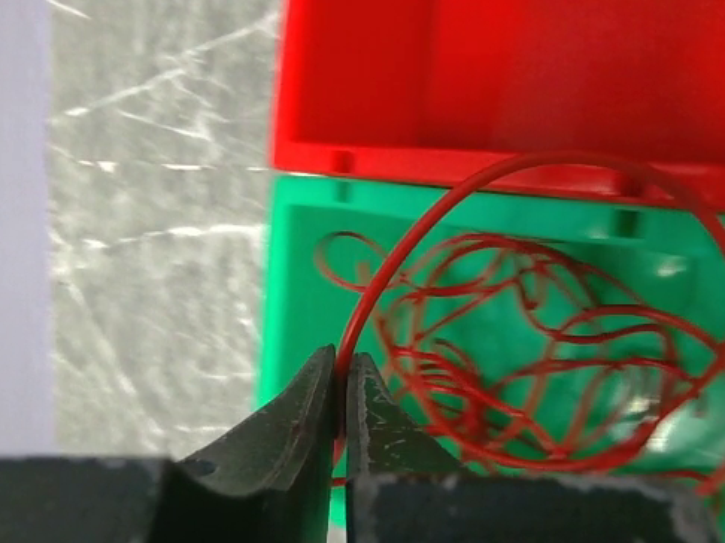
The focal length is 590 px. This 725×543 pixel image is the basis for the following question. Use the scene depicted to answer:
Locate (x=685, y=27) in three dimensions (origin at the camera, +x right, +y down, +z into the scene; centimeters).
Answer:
(10.8, -8.2, 19.7)

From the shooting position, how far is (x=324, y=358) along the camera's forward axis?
0.136 metres

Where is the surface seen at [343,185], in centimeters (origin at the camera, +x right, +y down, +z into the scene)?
(-0.6, -2.8, 19.2)

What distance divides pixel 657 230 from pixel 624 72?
97mm

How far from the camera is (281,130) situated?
0.678 feet

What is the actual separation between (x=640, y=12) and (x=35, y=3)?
0.445m

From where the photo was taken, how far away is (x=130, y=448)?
42.6 cm

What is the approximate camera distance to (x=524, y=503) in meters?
0.033

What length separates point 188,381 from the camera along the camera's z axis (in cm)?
37.9

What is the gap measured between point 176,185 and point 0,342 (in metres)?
0.225

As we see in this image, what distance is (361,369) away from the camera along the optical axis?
0.127 m

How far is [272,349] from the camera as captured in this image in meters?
0.219

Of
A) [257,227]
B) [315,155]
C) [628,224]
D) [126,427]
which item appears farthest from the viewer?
[126,427]

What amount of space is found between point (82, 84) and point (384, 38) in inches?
11.71

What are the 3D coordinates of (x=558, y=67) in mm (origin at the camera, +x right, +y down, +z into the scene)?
(74, -77, 223)

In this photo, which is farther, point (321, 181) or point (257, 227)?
point (257, 227)

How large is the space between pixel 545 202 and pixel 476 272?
0.094 metres

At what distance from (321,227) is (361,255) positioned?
0.076 ft

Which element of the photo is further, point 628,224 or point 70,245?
point 70,245

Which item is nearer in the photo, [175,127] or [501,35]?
[501,35]

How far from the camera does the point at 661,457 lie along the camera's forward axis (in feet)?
0.673

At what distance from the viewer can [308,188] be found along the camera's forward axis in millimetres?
203

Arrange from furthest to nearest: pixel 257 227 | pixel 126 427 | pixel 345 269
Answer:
pixel 126 427 → pixel 257 227 → pixel 345 269
